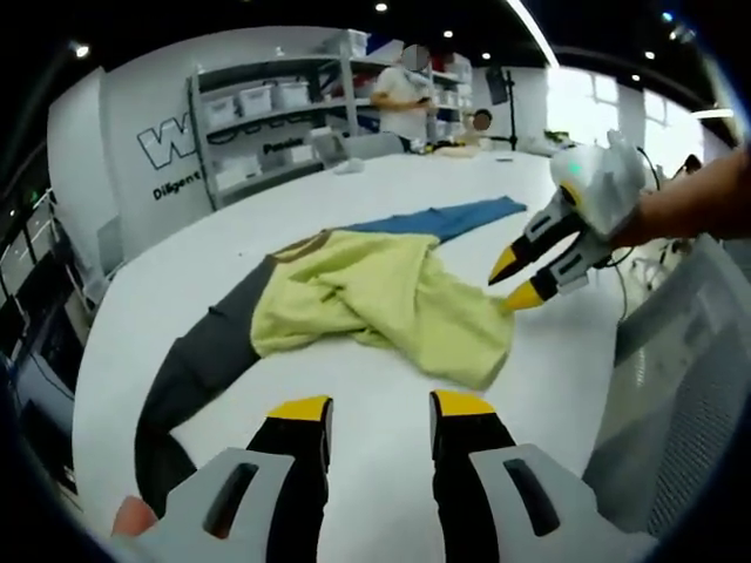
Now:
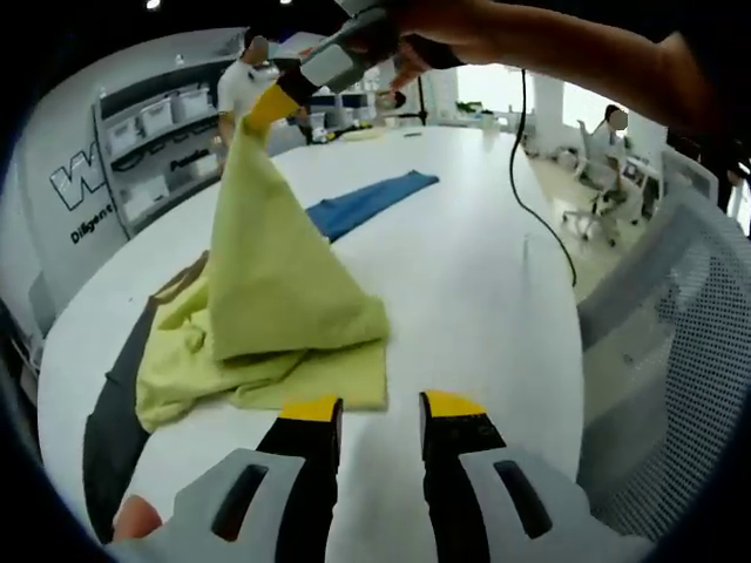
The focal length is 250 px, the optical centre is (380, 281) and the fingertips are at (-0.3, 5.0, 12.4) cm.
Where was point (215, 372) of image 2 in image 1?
[346, 316]
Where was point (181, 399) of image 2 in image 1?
[309, 332]
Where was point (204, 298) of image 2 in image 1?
[333, 264]
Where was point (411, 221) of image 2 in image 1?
[500, 241]
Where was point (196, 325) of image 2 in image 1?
[326, 282]
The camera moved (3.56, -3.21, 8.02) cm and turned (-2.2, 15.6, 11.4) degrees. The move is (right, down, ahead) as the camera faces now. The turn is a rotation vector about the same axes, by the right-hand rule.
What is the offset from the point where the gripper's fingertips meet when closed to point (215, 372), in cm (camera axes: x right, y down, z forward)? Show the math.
Same point in image 1: (346, 316)
Lens distortion: too large to triangulate
Estimated depth ≈ 15.2 cm
Right of the camera ≈ -12.8 cm
Down from the camera ≈ 7.0 cm
From the fingertips = (right, down, depth) - fingertips = (-12.8, 7.0, 15.2) - (-0.3, 5.0, 12.4) = (-12.5, 2.0, 2.8) cm
Is that point where the fingertips would close? no
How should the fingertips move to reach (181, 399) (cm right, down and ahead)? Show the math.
Same point in image 1: (309, 332)
Lens distortion: too large to triangulate
Estimated depth ≈ 13.3 cm
Right of the camera ≈ -15.8 cm
Down from the camera ≈ 9.4 cm
From the fingertips = (right, down, depth) - fingertips = (-15.8, 9.4, 13.3) - (-0.3, 5.0, 12.4) = (-15.5, 4.4, 0.9) cm
Is that point where the fingertips would close? no
